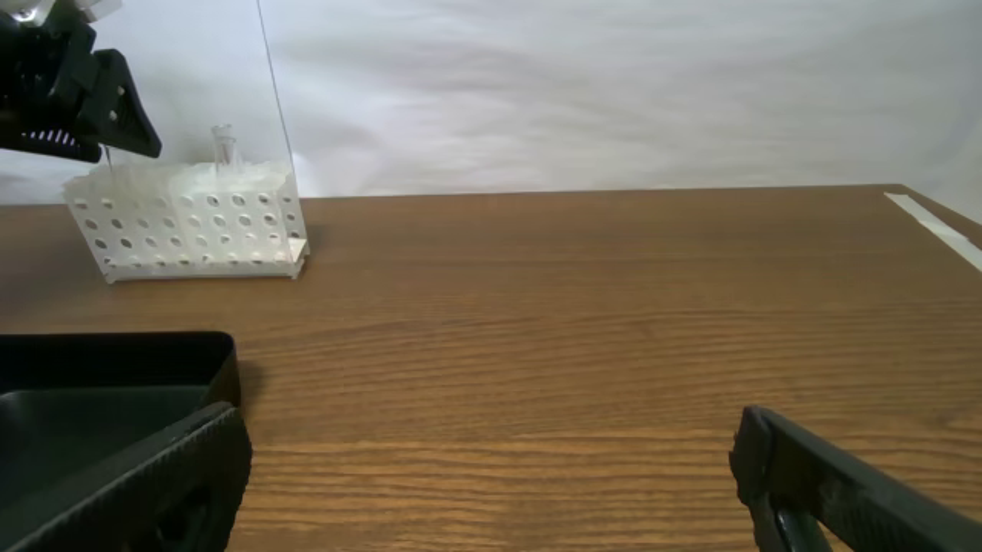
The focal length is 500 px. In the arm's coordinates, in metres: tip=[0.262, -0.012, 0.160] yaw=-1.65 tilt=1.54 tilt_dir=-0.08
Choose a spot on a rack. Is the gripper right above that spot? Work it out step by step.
Rack: at (192, 223)
Spot straight below the gripper: below the image
Gap right in the image ≈ -0.270 m
Gap up in the image ≈ 0.334 m
Image right, in the arm's axes = (cos(yaw), sin(yaw)) = (cos(-1.65), sin(-1.65)) = (-0.079, -0.997)
Image up, in the arm's axes = (-sin(yaw), cos(yaw)) = (0.997, -0.079)
Move = gap right * image right + gap up * image up = -0.270 * (-0.079, -0.997) + 0.334 * (0.997, -0.079) = (0.354, 0.243) m
Target = tip + move = (0.262, -0.012) + (0.354, 0.243) = (0.616, 0.231) m
Distance to move = sqrt(0.354^2 + 0.243^2) = 0.429 m
Lined up (within 0.02 m)? 0.429 >= 0.02, so no
